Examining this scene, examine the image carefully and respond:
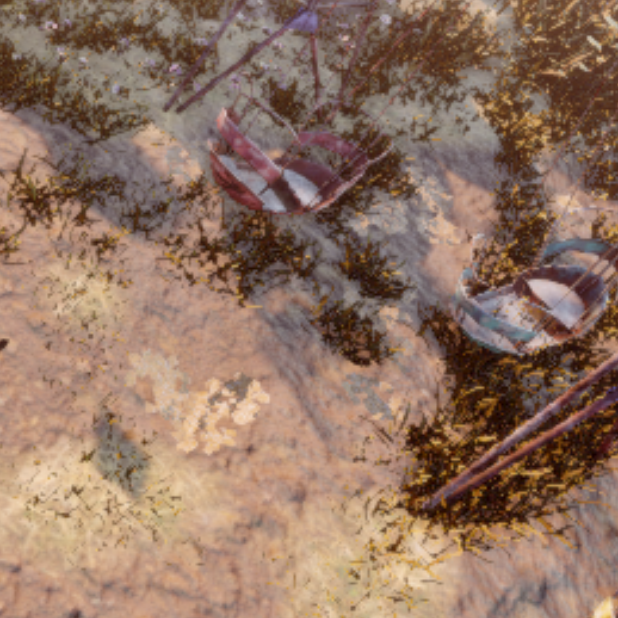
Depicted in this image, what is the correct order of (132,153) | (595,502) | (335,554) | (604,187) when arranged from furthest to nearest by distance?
1. (604,187)
2. (132,153)
3. (595,502)
4. (335,554)

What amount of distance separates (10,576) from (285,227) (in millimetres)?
5703

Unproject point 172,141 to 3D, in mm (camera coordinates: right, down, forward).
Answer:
(-1795, -2209, 9706)

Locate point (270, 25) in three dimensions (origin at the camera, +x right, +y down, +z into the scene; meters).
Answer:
(-0.73, -5.36, 13.92)

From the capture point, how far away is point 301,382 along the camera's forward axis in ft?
26.3

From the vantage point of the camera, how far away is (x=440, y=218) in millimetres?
11985

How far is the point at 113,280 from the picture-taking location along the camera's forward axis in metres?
7.49

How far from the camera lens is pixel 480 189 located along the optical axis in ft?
41.7

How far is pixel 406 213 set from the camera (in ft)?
38.6

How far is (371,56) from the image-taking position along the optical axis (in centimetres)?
1424

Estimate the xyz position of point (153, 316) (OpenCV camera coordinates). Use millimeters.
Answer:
(-1606, 57, 7720)

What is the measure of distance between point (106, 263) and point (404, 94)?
7.93 metres

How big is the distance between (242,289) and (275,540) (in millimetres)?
3024

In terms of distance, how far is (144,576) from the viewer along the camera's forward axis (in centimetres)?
566

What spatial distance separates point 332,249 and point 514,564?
165 inches

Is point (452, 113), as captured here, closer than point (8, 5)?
No

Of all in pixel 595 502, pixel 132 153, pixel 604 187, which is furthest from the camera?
pixel 604 187

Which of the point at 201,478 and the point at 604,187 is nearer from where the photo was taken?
the point at 201,478

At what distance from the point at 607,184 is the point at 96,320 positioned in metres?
11.6

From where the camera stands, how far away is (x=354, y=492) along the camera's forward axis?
7301 millimetres

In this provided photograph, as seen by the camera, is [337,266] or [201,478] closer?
[201,478]

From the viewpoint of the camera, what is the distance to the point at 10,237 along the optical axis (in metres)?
6.81

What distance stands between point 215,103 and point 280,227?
2.46 m
